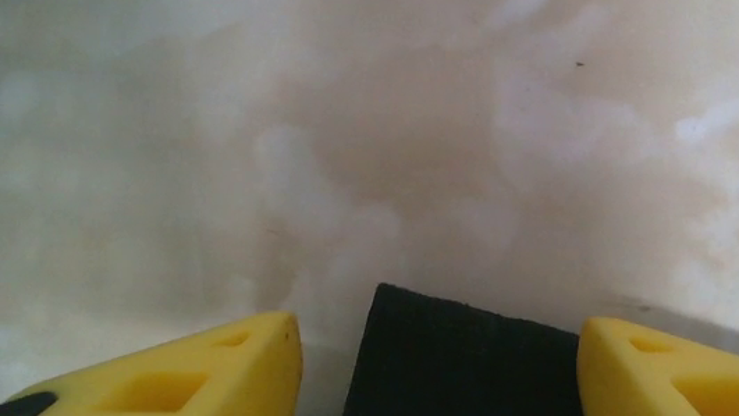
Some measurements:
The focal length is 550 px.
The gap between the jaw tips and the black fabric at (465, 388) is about 11 mm.
